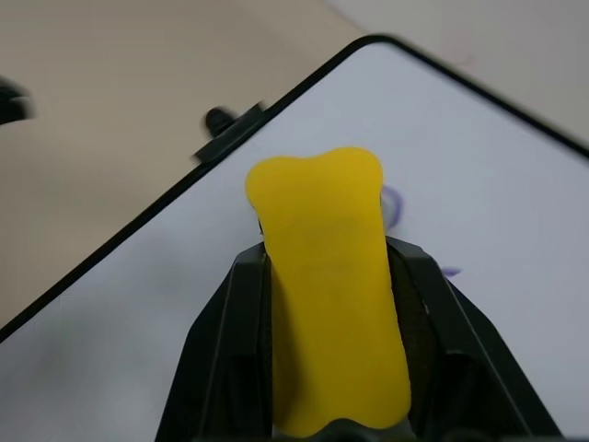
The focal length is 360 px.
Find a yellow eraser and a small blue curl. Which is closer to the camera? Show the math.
Yellow eraser: pixel (331, 276), depth ~ 8.5 cm
Small blue curl: pixel (395, 204), depth ~ 11.4 cm
Depths: 8.5 < 11.4
Answer: yellow eraser
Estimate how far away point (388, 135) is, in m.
0.122
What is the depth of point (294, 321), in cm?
8.3
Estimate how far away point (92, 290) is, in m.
0.121
